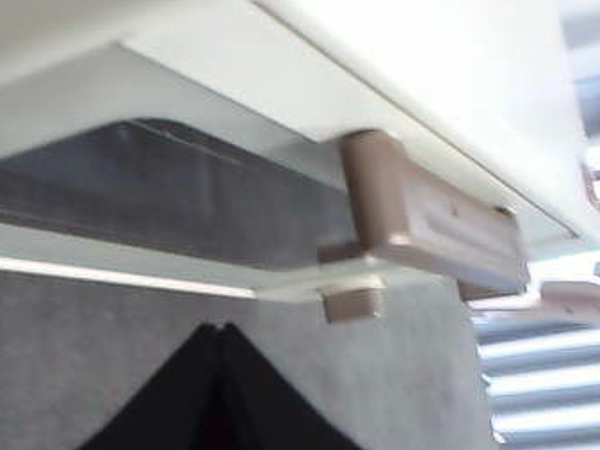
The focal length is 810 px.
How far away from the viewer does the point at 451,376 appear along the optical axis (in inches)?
32.45

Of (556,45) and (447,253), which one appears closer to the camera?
(447,253)

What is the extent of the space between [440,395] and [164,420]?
71.4cm

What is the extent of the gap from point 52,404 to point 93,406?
0.025 metres

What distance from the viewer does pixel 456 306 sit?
2.942 ft

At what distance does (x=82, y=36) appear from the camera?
119 mm

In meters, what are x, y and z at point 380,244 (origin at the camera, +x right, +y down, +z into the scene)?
(0.017, 0.004, 0.178)

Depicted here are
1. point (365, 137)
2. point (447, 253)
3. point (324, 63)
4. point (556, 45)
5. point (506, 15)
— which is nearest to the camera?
point (324, 63)

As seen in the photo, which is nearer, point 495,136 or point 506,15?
point 495,136

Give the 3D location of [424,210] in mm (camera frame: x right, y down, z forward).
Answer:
(29, -3, 195)

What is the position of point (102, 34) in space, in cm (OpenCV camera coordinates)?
(-3.0, -2.9, 11.9)

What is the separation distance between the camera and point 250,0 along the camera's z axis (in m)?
0.114

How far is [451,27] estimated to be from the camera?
202 mm

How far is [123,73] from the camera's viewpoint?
134 millimetres

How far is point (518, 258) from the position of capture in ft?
0.918

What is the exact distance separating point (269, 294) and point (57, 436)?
0.474 ft

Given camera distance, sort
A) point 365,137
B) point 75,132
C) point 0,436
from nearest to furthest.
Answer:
point 75,132 → point 365,137 → point 0,436

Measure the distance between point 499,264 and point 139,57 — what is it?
0.516 ft

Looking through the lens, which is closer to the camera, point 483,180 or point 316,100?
point 316,100

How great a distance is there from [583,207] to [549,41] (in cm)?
7.5

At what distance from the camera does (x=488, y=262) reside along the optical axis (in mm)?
243

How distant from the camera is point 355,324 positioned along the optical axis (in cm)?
63.5

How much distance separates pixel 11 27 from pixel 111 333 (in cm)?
27.1
